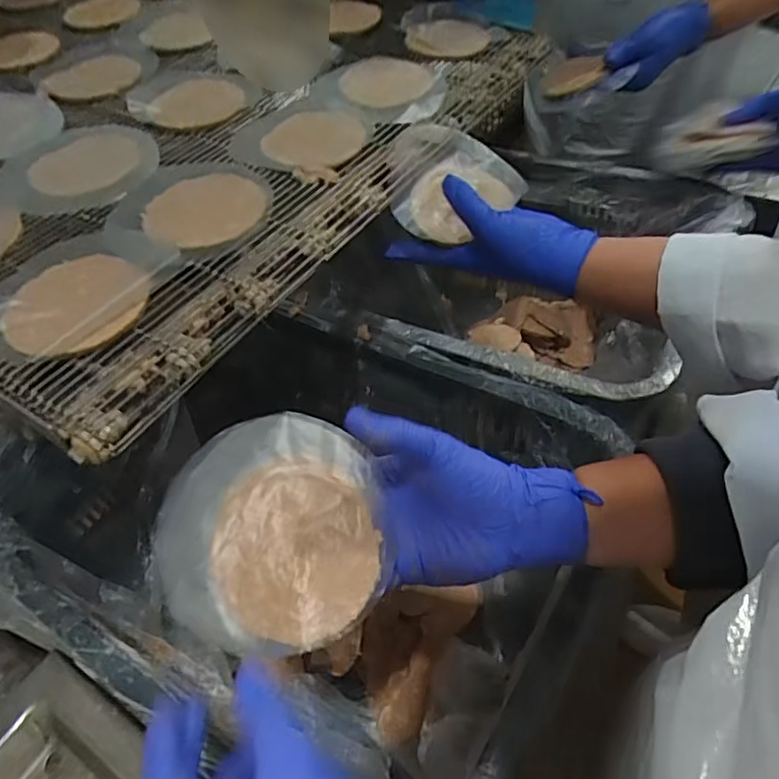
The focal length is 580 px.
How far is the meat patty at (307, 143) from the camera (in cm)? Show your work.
Opposite edges: (261, 139), (368, 139)
Real size: about 8.9 cm
Size in the image = 368 - 261 = 107 px
Depth = focal length * real size / size in the image = 580 * 8.9 / 107 = 48.2 cm
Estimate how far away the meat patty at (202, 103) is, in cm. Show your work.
Opposite edges: (145, 114), (245, 92)
Real size: about 9.3 cm
Size in the image = sqrt((245 - 145)^2 + (114 - 92)^2) = 102 px
Depth = focal length * real size / size in the image = 580 * 9.3 / 102 = 52.9 cm
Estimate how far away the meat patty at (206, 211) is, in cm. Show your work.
Opposite edges: (141, 226), (270, 197)
Real size: about 9.6 cm
Size in the image = sqrt((270 - 141)^2 + (226 - 197)^2) = 132 px
Depth = focal length * real size / size in the image = 580 * 9.6 / 132 = 42.2 cm
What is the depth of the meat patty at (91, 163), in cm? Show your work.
Opposite edges: (33, 189), (137, 142)
Real size: about 9.4 cm
Size in the image = sqrt((137 - 33)^2 + (189 - 142)^2) = 114 px
Depth = focal length * real size / size in the image = 580 * 9.4 / 114 = 47.8 cm
